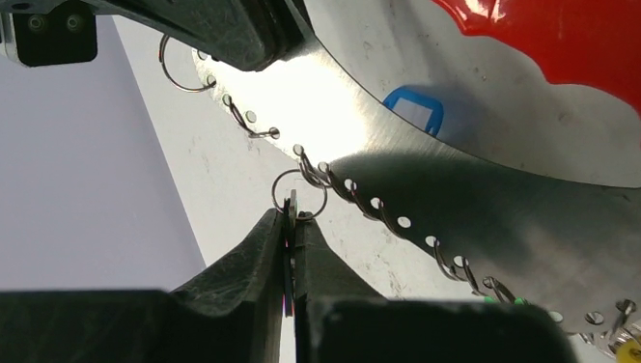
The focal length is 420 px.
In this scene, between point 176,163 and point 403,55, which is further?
point 176,163

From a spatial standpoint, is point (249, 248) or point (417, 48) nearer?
point (249, 248)

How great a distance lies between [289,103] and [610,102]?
8.9 centimetres

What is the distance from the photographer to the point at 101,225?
0.605 meters

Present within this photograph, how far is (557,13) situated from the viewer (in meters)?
0.088

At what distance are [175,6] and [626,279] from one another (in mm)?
146

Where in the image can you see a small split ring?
[294,189]

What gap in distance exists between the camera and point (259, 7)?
0.109m

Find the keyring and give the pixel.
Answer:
(442, 259)

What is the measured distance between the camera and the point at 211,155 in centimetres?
43.4

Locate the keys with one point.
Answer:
[290, 243]

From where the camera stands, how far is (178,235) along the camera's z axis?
0.660 meters

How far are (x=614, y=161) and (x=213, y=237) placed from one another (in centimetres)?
48.7

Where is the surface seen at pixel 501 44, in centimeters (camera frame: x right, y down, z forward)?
(5.8, -4.4, 13.4)

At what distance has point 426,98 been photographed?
0.167 meters

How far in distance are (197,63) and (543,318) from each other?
133 millimetres

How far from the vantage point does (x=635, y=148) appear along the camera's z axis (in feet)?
0.372

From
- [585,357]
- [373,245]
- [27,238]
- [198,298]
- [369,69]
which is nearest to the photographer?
[198,298]

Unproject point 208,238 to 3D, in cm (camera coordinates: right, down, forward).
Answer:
(-15.6, 7.9, 57.6)

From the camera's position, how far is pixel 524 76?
5.18 inches

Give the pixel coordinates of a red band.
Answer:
(566,41)
